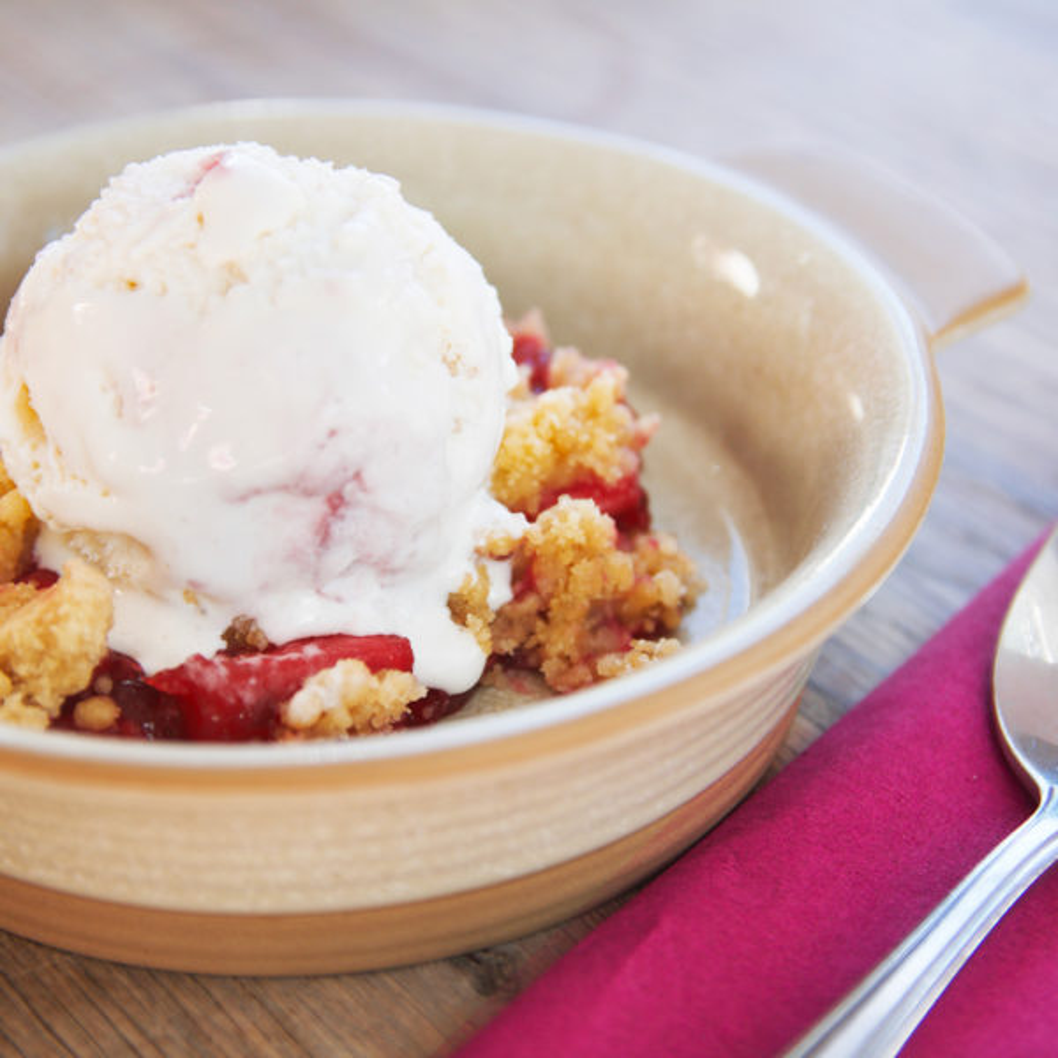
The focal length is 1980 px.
> How far away does the golden crumb at (591,596) sit from the point where this was shot? Answer in a sentence.
The range from the camera to the golden crumb at (591,596) is 24.5 centimetres.
> So how far away from us is the bowl handle at (900,235) in this picture? Answer in a sentence.
The bowl handle at (900,235) sits 29.3 centimetres from the camera.
> Based on this photo, what's the distance between the golden crumb at (591,596) and the bowl handle at (900,235)? Answer in a sentence.
Between the golden crumb at (591,596) and the bowl handle at (900,235), the distance is 8.5 centimetres.
> Range to pixel (290,372)? Answer in a sentence.
Pixel (290,372) is at a depth of 22.7 centimetres.
